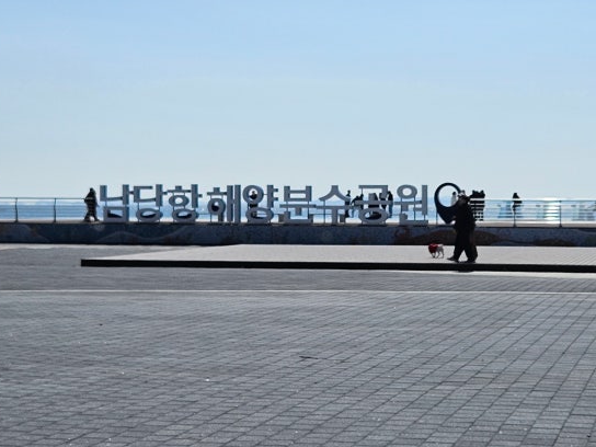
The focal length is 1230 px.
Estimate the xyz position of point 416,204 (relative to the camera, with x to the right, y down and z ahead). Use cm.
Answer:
(422, -68, 4348)

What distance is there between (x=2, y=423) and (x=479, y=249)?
3041 cm

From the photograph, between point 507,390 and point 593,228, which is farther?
point 593,228

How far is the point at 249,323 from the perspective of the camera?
15.2 meters

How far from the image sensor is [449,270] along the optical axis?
27.9 meters

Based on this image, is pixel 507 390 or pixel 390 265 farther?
pixel 390 265

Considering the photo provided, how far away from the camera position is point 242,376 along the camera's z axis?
10693 millimetres

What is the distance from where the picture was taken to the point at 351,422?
8469 mm

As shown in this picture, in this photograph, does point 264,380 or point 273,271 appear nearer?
point 264,380

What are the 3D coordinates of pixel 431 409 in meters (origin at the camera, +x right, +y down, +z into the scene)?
(0.97, 1.35, 8.94)

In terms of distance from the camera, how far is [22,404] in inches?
363

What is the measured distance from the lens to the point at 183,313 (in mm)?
16675

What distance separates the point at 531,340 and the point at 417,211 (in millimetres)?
30491

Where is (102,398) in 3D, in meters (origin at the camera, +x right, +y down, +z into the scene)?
(-1.50, 1.34, 9.54)

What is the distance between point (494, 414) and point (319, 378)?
7.24 feet

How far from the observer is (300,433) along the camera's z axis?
8074mm

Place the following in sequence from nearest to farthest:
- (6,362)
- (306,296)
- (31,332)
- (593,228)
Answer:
1. (6,362)
2. (31,332)
3. (306,296)
4. (593,228)

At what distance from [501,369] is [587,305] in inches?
299

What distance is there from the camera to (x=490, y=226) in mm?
43692

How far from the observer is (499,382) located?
10216 millimetres

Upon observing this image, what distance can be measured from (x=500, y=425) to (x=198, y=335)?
615 cm

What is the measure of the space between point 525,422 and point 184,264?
21085 millimetres

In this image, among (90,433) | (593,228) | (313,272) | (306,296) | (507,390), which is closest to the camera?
(90,433)
